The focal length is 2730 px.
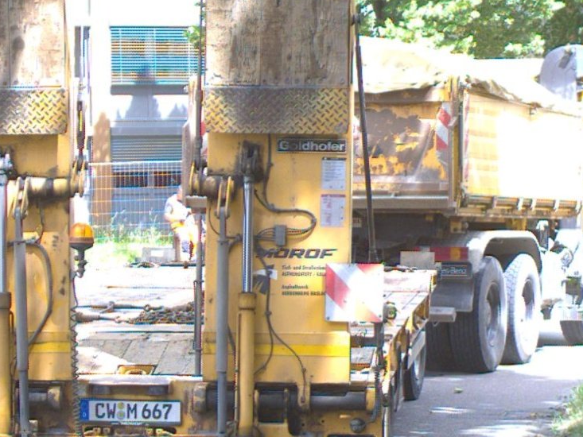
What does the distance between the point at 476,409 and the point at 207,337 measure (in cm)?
656

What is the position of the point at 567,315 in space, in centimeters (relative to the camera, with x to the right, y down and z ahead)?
(291, 102, 2889)

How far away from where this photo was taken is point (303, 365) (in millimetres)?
13091

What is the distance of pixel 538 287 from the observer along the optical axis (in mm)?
26019

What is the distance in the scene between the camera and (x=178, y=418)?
13379 mm

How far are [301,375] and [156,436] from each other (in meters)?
0.79

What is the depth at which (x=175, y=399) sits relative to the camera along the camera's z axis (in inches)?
523

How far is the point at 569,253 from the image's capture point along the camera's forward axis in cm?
2881

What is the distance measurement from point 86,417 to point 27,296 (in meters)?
0.69

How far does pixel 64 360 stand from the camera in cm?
1325

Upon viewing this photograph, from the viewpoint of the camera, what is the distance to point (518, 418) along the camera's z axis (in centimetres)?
2055

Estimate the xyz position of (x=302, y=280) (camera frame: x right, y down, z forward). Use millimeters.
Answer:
(53, 295, 13116)

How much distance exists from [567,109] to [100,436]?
14113mm

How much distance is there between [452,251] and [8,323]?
38.2ft

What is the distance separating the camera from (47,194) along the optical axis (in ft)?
42.9

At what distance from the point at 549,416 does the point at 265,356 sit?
7912mm

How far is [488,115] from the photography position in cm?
2403

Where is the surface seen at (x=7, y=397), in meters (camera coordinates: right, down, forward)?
(-1.37, 0.86, 13.11)
